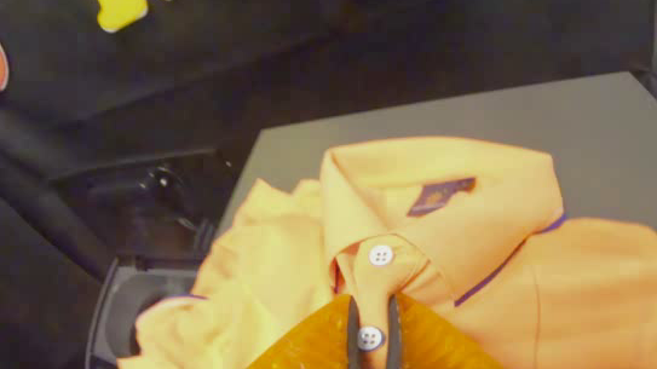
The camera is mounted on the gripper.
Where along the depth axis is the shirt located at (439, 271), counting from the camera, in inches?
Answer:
5.5 inches
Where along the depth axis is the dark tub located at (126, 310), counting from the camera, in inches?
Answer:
22.4 inches
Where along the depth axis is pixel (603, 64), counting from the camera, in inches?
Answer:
21.5 inches
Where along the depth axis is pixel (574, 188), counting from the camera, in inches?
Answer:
8.1 inches
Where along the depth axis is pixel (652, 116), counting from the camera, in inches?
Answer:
8.2 inches
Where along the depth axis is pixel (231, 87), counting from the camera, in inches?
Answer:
28.0 inches
